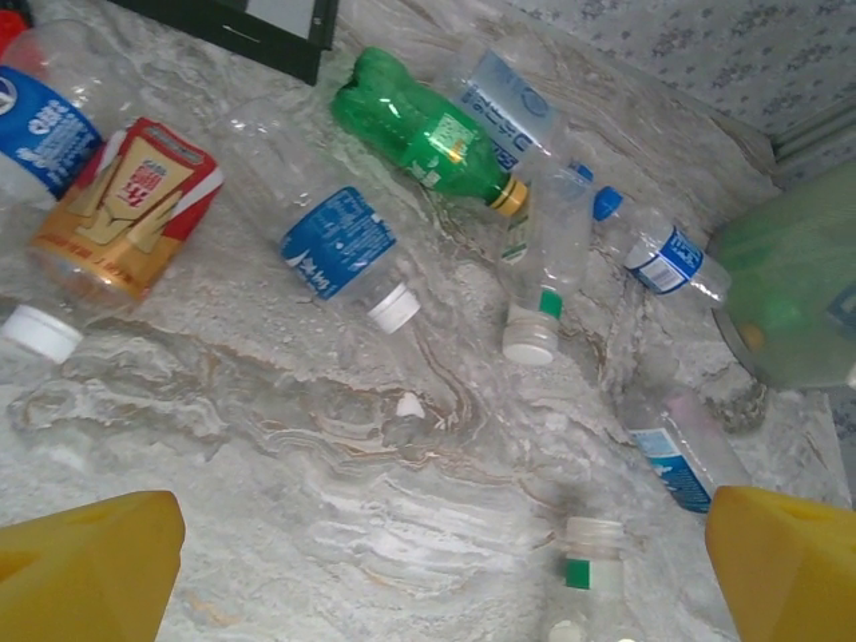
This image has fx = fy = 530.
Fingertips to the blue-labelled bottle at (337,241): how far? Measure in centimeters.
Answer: approx 24.1 cm
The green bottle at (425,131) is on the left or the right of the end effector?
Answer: Easy: left.
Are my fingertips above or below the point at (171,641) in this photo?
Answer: The fingertips appear above the point at (171,641) in the photo.
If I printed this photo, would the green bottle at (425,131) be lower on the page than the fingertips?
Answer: No.
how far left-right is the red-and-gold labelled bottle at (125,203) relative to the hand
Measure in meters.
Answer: From here, 0.157 m to the left.
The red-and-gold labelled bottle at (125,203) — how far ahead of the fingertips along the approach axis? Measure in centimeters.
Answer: Around 18.8 cm to go.
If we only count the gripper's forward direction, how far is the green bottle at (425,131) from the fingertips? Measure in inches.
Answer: That'd be 12.9 in.
